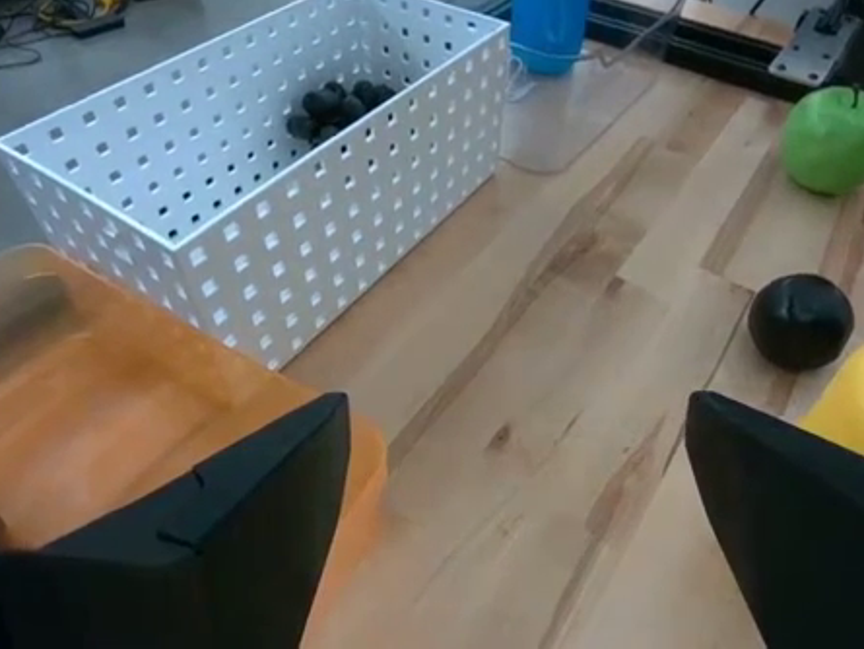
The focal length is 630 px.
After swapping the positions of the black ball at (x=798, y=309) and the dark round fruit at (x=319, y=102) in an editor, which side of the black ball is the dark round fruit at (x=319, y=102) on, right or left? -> right
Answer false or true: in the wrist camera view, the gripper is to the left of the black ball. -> true
